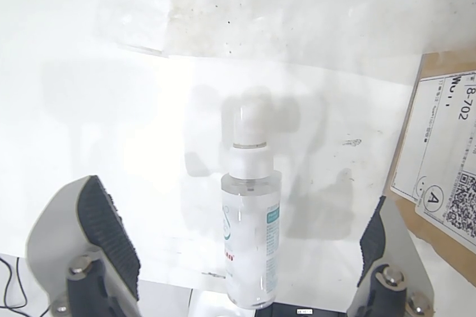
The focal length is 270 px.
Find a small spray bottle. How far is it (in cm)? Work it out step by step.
Pixel: (253, 183)
Edge pixels: (222, 202), (279, 204)
Apparent size = √((279 − 222)² + (204 − 202)²) = 57 px
Physical size ≈ 3.6 cm
Depth = focal length × physical size / apparent size = 270 × 3.6 / 57 = 17.1 cm
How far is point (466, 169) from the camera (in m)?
0.126
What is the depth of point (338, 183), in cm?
19.8
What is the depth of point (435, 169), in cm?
14.8
